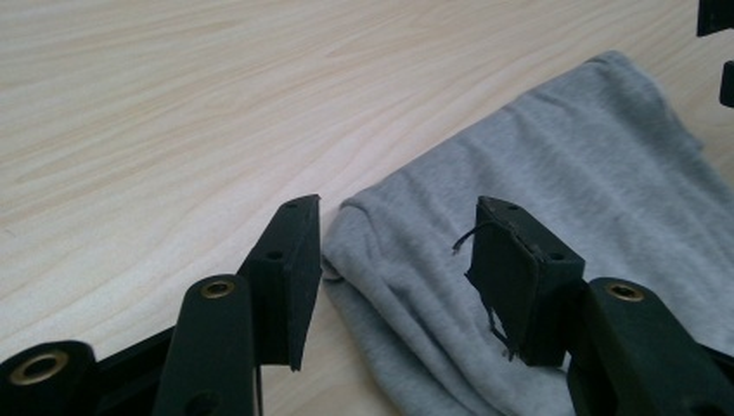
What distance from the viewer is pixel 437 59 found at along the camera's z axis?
0.858ft

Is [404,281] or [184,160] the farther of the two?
[184,160]

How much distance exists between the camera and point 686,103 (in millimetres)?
278

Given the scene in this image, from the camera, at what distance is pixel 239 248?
175mm

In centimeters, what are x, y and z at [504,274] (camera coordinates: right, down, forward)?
(3.0, 1.5, 8.3)

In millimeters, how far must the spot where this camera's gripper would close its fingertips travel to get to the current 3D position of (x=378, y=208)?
76

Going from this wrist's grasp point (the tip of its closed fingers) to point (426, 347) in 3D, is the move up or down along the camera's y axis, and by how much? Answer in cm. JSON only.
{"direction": "down", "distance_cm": 4.6}

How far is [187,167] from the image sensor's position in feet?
0.632

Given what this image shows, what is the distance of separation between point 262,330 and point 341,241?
100 mm

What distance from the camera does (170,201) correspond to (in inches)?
7.16

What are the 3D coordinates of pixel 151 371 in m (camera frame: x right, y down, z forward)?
(-0.037, 0.028, 0.064)

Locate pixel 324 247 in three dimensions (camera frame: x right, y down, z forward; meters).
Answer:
(-0.020, 0.018, 0.174)

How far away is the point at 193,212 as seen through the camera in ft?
0.593

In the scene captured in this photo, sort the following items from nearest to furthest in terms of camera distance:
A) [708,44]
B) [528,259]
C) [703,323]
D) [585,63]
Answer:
[528,259], [703,323], [585,63], [708,44]

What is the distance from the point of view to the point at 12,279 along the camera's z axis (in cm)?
15.5

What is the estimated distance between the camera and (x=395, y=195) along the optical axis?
0.646 ft

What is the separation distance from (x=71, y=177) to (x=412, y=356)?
0.181 metres

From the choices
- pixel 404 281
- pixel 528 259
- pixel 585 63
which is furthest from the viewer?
pixel 585 63

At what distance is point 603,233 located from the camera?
206 mm

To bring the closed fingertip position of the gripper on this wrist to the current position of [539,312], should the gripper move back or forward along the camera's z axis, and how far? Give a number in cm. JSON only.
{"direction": "back", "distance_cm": 4.0}

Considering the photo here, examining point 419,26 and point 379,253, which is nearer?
point 379,253

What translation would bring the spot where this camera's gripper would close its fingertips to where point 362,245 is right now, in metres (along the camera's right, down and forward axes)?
(-0.012, 0.010, 0.061)

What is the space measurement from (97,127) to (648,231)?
0.305 m

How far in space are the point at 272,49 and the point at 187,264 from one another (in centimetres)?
15.0

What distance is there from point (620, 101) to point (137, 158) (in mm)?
298

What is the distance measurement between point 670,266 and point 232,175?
0.779 ft

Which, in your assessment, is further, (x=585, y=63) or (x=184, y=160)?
(x=585, y=63)
